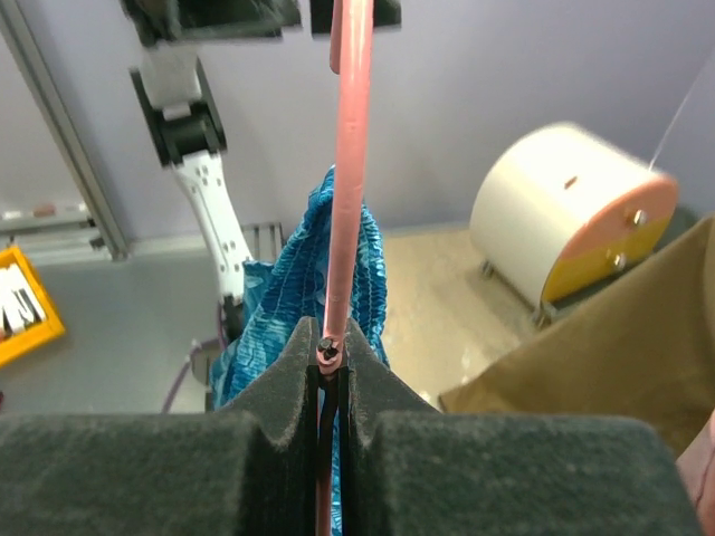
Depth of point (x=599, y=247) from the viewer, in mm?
Approx. 654 mm.
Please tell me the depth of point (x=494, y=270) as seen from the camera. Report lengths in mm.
Approx. 859 mm.
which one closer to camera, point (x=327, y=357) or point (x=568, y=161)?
Point (x=327, y=357).
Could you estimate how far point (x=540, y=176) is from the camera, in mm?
Approx. 665 mm.
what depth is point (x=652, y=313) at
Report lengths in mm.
Approx. 463 mm.
